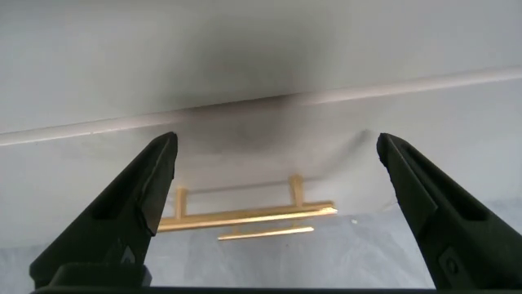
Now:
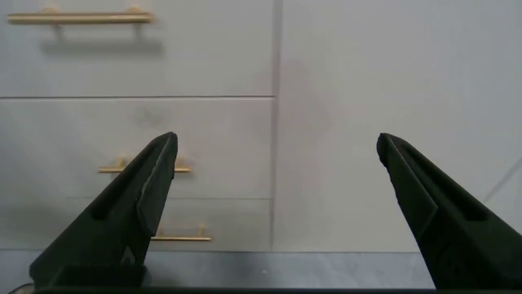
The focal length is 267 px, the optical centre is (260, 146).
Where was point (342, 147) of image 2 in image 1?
out of view
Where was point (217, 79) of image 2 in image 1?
[410, 50]
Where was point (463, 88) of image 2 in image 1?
out of view
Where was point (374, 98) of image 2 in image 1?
out of view
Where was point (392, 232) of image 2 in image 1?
out of view
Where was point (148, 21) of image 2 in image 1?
out of view
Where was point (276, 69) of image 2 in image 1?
out of view
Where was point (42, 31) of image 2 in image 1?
out of view
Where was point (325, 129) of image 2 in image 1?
out of view
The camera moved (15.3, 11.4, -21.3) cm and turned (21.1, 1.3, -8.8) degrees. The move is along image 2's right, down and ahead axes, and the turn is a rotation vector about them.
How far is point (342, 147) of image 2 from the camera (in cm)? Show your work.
In image 1: out of view, so can't triangulate
Depth ≈ 46.5 cm
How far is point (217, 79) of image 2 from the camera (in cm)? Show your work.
In image 1: (410, 50)
Lens distortion: small
With the camera's turn undone = (410, 50) rotated by (-21.1, -1.3, 8.8) degrees = (401, 174)
Shift in x = 401 − 217 = 184 px
Pixels from centre = 401 − 260 = 141 px
Depth = (focal length × move right − pixels from centre × move ahead) ÷ shift = (267 × 15.3 − 141 × (-21.3)) ÷ 184 = (4085.1 − (-3003.3)) ÷ 184 = 7088.4 ÷ 184 = 38.5 cm
